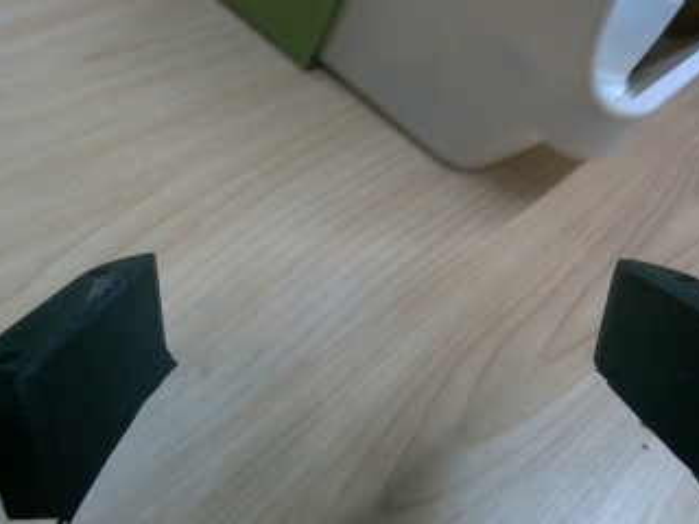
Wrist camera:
Prompt: What depth would a depth sensor at the camera report for the surface at <149, 75>? Tell me briefly.
Response: The camera is separated from the surface at <149, 75> by 21.1 centimetres.

Prompt: What's the range from the camera to the surface at <359, 143>? Tell me briefly.
Response: From the viewpoint of this photo, the surface at <359, 143> is 19.7 centimetres away.

Prompt: From where the camera sits, does the surface at <579, 260> lie nearer than the surface at <599, 167>? (yes/no)
Response: yes

